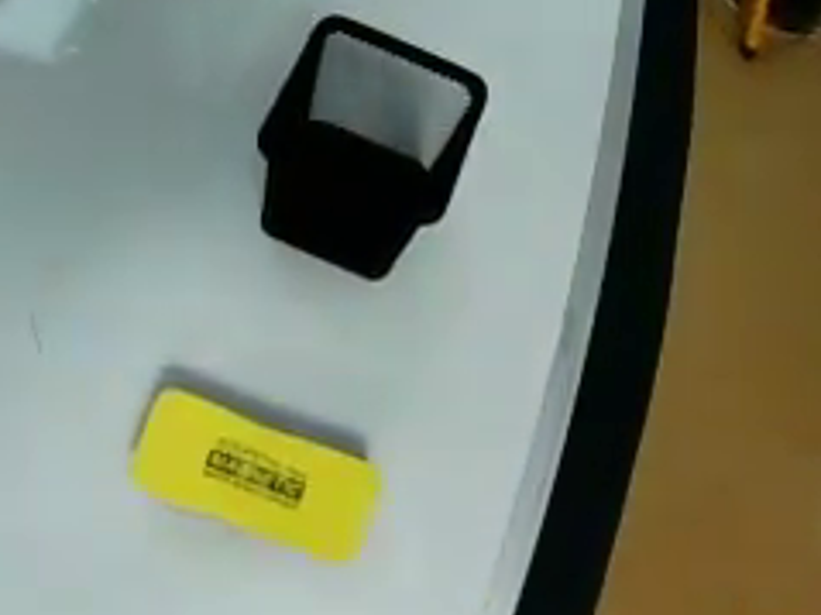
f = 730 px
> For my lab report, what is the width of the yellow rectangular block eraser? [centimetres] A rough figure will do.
5 cm
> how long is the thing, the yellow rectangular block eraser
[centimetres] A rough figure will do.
11 cm
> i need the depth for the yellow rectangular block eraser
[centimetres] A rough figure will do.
32 cm
